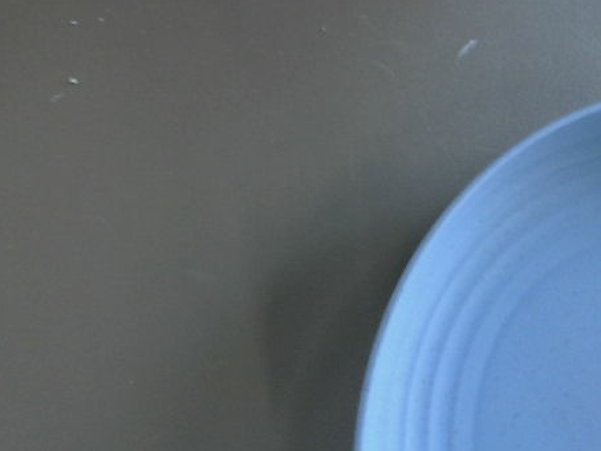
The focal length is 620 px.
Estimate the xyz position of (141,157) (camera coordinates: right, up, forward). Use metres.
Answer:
(-0.055, 0.024, 0.214)

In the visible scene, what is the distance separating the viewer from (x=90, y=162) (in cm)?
21.2

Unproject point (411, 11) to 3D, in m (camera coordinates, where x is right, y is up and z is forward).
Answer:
(0.043, 0.083, 0.237)

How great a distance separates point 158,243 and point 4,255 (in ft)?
0.165

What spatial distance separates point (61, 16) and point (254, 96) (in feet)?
0.240

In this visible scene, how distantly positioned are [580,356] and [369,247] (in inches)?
3.43

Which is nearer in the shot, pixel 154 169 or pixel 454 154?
pixel 154 169

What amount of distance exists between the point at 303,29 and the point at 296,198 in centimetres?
6.4

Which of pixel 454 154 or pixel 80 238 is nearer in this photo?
pixel 80 238

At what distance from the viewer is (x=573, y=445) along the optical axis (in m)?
0.222

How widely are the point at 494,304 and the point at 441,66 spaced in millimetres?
92

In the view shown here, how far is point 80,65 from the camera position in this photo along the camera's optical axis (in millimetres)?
215

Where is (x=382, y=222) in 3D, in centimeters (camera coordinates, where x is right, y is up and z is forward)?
(3.0, 0.1, 22.7)

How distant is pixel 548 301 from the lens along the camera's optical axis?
0.227 meters

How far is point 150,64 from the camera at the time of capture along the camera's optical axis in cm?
21.8

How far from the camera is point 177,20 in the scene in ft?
0.727

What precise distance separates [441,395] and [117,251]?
0.396 ft

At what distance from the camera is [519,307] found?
22.4 centimetres

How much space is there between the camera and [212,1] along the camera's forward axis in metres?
0.224

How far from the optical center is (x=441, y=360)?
0.212 metres
